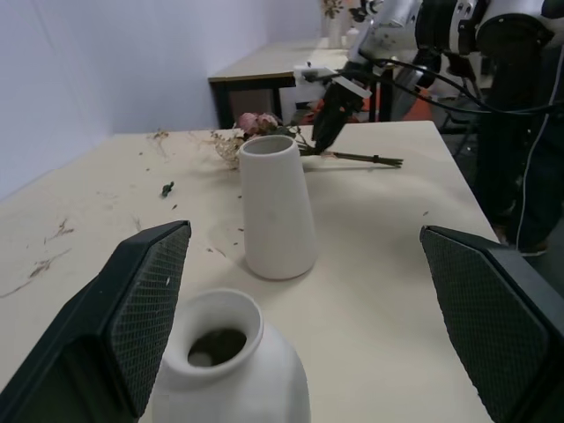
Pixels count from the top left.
[request] Find the distance between the surface at x=39, y=236 and the camera. Reply in plain English.
[reply] The depth at the surface at x=39, y=236 is 48.0 cm.
[request] Find the distance between the surface at x=84, y=158 and the camera. Reply in plain English.
[reply] The depth at the surface at x=84, y=158 is 74.7 cm.
[request] Find the distance between the surface at x=250, y=273 and the camera. Reply in plain English.
[reply] The depth at the surface at x=250, y=273 is 36.6 cm.
